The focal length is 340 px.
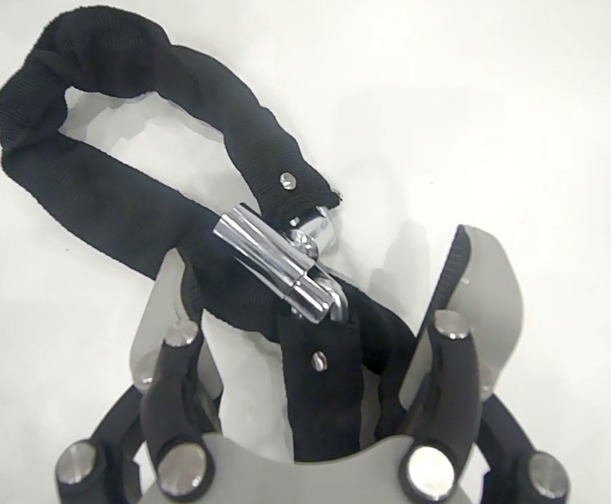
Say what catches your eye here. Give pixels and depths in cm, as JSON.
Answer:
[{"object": "black sleeve", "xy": [327, 379], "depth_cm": 11.2}]

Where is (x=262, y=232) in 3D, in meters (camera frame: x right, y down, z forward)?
(-0.013, -0.006, 0.108)

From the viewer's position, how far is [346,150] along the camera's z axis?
0.472 feet

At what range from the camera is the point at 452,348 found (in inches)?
2.92

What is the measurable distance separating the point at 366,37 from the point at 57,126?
134 mm

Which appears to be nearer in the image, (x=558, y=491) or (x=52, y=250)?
(x=558, y=491)

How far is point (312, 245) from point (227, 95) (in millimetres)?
65

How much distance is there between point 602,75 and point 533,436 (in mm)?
169

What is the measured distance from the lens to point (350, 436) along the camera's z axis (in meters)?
0.114

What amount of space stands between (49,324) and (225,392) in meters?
0.080

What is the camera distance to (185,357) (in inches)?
2.96

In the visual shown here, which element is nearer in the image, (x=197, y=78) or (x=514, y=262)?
(x=197, y=78)

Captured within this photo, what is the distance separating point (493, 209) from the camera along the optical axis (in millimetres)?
147

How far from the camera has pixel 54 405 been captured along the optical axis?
135 millimetres

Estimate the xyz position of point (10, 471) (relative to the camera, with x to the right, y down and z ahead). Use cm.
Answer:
(-12.8, 9.6, 13.4)

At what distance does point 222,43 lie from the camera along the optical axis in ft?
0.464

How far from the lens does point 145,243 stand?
0.400 feet
